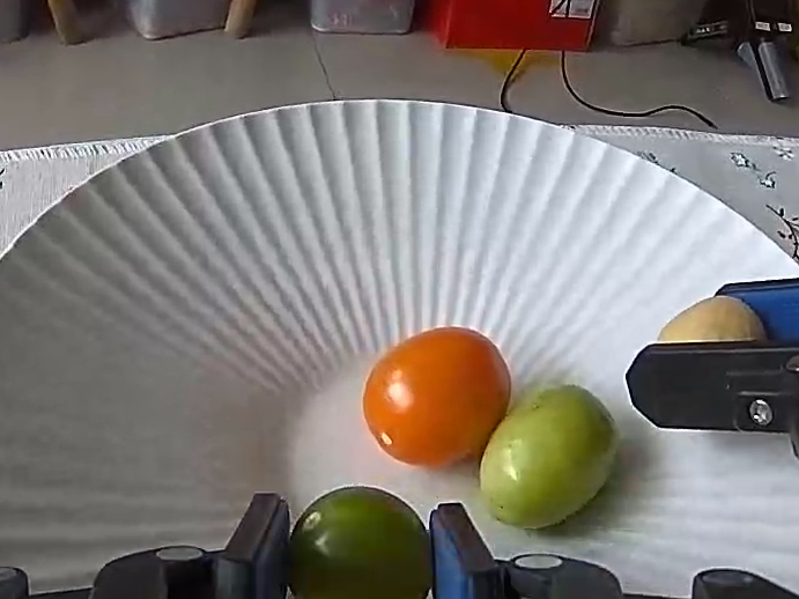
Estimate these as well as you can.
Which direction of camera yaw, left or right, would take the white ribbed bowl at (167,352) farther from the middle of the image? Right
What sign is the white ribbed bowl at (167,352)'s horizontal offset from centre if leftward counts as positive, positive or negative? Positive
